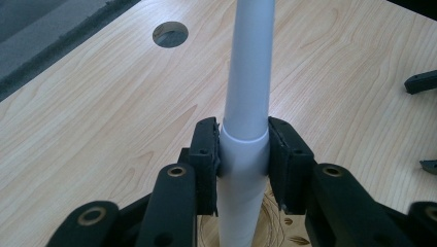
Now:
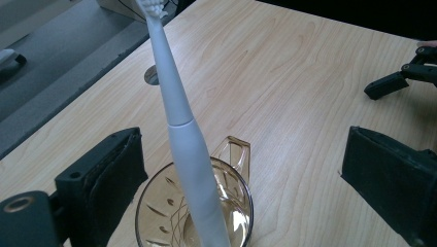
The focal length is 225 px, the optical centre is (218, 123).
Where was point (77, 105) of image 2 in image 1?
[71, 61]
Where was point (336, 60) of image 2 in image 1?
[373, 43]
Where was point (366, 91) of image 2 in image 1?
[407, 83]
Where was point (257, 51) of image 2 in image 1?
[285, 22]
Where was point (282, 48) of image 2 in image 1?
[315, 22]
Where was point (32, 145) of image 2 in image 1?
[15, 105]
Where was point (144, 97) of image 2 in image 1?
[153, 60]
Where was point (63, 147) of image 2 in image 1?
[55, 111]
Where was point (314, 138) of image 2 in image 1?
[345, 130]
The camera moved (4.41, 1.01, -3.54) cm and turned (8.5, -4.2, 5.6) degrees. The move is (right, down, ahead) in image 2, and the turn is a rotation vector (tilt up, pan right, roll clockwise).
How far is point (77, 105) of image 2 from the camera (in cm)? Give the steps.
Same point in image 1: (71, 61)
Lens distortion: small
Without the rotation = (71, 61) rotated by (-8.5, 4.2, -5.6) degrees = (93, 110)
Shift in x = 93 - 77 = 16 px
Pixels from centre = 93 - 218 = -125 px
Depth = (focal length * move right - pixels from centre * move ahead) / shift = (225 * 4.41 - (-125) * (-3.54)) / 16 = (992.25 - 442.5) / 16 = 549.75 / 16 = 34.4 cm
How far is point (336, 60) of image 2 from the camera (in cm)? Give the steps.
Same point in image 1: (373, 43)
Lens distortion: small
Without the rotation = (373, 43) rotated by (-8.5, 4.2, -5.6) degrees = (383, 60)
Shift in x = 383 - 336 = 47 px
Pixels from centre = 383 - 218 = 165 px
Depth = (focal length * move right - pixels from centre * move ahead) / shift = (225 * 4.41 - 165 * (-3.54)) / 47 = (992.25 - (-584.1)) / 47 = 1576.35 / 47 = 33.5 cm
